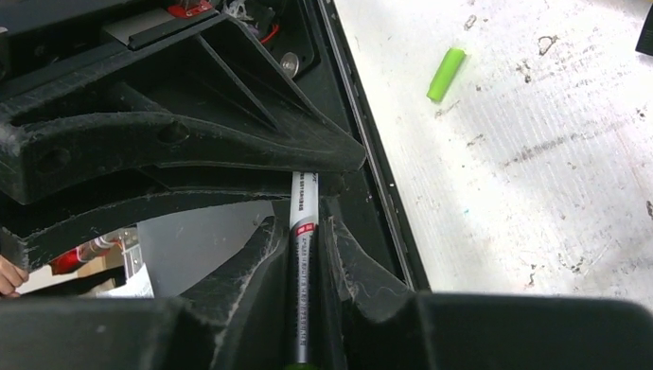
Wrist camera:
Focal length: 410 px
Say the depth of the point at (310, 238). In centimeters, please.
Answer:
12.8 cm
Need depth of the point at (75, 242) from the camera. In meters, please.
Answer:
0.127 m
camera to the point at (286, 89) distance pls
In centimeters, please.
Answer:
16.6 cm
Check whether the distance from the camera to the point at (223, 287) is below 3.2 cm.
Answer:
no
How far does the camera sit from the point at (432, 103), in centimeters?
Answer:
33.6 cm
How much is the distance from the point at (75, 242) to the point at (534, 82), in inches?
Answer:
11.2 in
